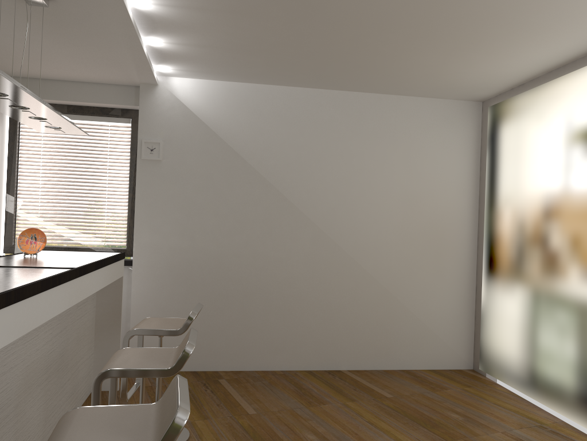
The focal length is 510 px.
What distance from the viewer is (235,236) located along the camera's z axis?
4857 mm

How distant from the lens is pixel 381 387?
4.51 metres

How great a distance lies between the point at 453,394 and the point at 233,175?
2.79 meters

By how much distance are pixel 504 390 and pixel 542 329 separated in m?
0.77

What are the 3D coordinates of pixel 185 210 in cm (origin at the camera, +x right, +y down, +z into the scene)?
(-102, -9, 478)

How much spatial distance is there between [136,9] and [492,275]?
3.84 metres

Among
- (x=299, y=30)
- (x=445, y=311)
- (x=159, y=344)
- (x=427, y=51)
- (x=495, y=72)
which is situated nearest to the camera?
(x=159, y=344)

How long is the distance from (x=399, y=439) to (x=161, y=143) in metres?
3.21

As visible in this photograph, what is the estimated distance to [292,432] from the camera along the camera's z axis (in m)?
3.46

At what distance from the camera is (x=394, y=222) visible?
5.10 metres

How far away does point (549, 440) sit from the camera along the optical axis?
3.50m

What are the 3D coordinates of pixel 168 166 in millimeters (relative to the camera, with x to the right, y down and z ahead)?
(-1168, -502, 4763)

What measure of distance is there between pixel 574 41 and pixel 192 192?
3308mm

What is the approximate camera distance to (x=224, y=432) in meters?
3.43

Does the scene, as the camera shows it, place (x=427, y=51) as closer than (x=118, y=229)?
Yes

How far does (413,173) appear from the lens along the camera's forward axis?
513cm

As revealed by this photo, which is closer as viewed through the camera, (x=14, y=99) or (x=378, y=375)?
(x=14, y=99)

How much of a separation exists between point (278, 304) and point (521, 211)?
237 centimetres

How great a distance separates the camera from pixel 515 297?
4510mm

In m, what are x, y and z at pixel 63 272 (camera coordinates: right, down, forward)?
(-1.13, 0.26, 2.50)

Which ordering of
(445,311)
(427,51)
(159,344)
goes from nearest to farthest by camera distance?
(159,344)
(427,51)
(445,311)

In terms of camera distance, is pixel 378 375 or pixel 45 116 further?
pixel 378 375

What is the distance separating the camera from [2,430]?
234 centimetres
